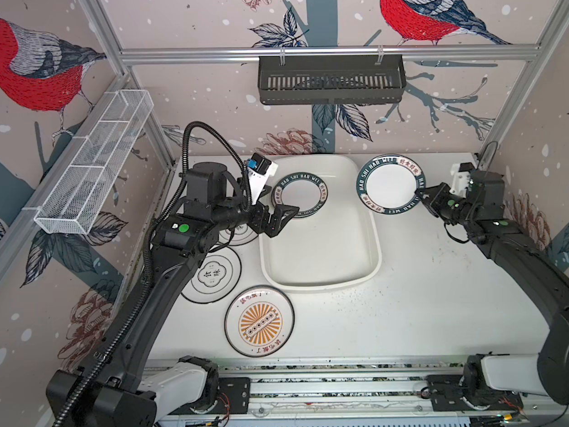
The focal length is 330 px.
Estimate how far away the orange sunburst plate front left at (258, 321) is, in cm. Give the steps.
Edge pixels: (223, 321), (294, 321)
Actual span ≈ 18.5 cm
Apparent span = 294 − 223 = 71 px
Distance = focal length × actual span / apparent span = 330 × 18.5 / 71 = 86.0 cm
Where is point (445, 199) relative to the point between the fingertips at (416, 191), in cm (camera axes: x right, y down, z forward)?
3.3, 1.7, -10.5
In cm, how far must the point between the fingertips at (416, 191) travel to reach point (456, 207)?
14.4
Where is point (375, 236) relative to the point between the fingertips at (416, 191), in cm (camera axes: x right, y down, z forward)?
-9.4, 12.7, 5.6
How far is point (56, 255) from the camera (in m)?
0.739
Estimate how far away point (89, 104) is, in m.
0.859
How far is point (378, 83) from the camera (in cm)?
94.5
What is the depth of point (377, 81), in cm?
95.3
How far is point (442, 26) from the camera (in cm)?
91.5
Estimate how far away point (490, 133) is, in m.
1.195
